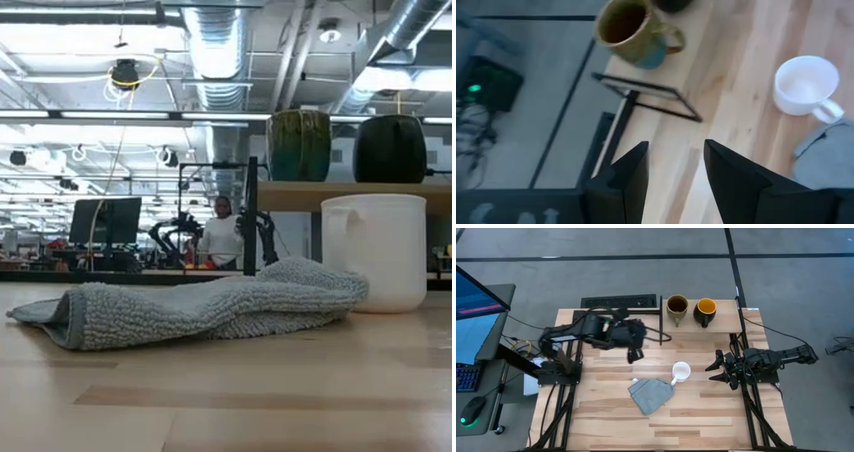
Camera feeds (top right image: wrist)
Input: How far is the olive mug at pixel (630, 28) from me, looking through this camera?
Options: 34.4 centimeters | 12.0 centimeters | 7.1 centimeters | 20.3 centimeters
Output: 34.4 centimeters
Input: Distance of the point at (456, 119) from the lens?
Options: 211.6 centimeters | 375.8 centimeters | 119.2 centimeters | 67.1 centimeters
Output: 211.6 centimeters
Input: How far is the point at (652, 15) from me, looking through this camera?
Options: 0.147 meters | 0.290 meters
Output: 0.290 meters
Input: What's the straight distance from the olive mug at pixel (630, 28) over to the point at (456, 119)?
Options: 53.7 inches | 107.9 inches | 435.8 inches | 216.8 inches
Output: 107.9 inches
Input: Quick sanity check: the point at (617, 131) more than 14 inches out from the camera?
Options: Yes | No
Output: Yes
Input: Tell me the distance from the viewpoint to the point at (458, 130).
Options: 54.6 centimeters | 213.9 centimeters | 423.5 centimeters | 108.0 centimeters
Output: 213.9 centimeters
